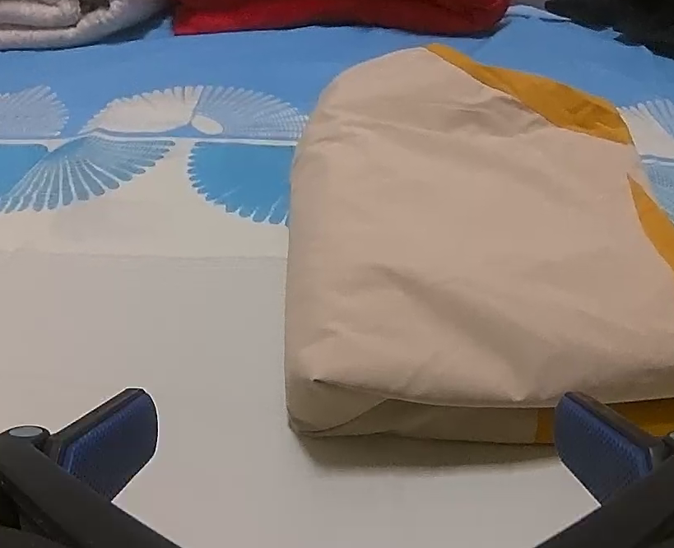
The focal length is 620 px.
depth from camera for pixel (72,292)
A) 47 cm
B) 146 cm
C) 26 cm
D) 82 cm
A)
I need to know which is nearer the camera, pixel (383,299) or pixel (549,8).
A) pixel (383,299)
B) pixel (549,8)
A)
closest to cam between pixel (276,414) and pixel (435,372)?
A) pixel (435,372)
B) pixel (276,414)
A)
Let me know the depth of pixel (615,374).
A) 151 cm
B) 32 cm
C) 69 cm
B)
